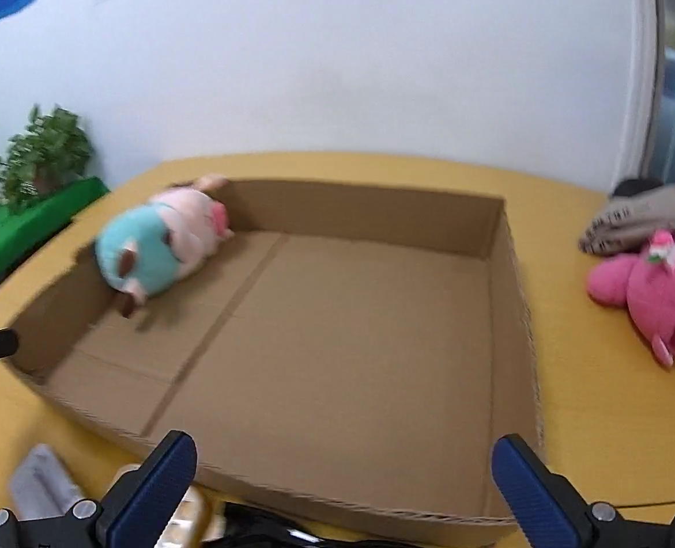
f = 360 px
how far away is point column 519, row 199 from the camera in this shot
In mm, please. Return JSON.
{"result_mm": 623}
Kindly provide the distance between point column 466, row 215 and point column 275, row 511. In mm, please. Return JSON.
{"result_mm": 358}
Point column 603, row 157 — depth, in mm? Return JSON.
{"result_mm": 697}
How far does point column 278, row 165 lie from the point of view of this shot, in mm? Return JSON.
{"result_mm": 808}
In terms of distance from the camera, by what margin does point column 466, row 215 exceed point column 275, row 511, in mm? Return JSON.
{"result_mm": 214}
